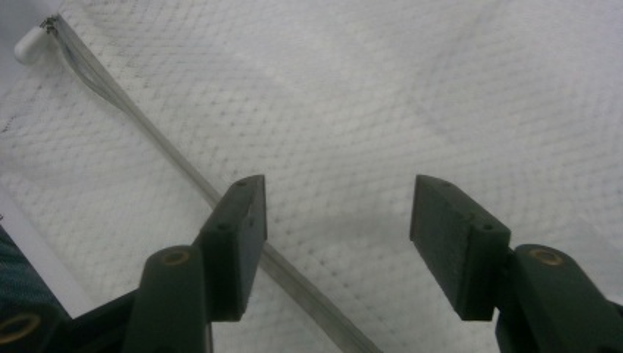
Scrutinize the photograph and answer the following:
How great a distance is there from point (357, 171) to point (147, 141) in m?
0.111

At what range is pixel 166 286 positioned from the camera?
6.4cm

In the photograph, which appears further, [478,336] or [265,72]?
[265,72]

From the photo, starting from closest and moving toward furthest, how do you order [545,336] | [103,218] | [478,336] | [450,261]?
1. [545,336]
2. [450,261]
3. [478,336]
4. [103,218]

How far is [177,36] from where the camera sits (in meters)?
0.176

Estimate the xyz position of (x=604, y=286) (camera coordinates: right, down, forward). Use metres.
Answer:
(0.126, 0.047, 0.136)

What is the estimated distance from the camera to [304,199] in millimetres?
148

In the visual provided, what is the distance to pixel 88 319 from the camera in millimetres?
65

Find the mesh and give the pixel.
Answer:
(404, 88)

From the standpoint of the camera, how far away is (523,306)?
0.205 feet

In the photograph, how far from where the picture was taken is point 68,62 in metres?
0.173

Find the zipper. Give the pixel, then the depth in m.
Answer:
(169, 158), 0.164 m

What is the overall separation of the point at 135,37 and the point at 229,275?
0.159 m

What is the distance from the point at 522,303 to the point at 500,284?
1.1cm

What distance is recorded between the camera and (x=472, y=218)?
0.078 metres

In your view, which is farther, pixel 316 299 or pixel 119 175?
pixel 119 175

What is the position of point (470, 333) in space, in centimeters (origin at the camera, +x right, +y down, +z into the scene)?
(6.5, 6.4, 13.0)

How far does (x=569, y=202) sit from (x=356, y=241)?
0.342 feet

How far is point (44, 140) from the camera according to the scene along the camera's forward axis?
0.549 ft
